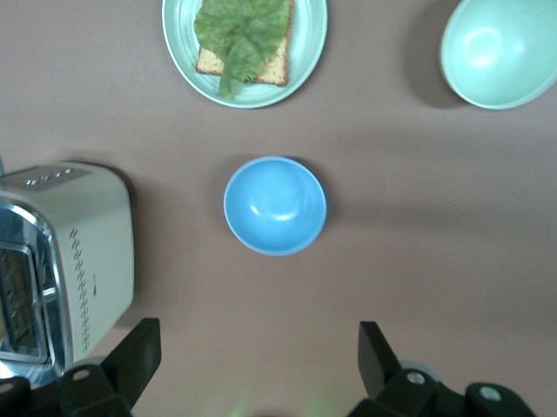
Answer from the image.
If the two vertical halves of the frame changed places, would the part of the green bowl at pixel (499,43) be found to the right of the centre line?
no
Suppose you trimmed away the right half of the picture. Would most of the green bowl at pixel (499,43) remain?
no
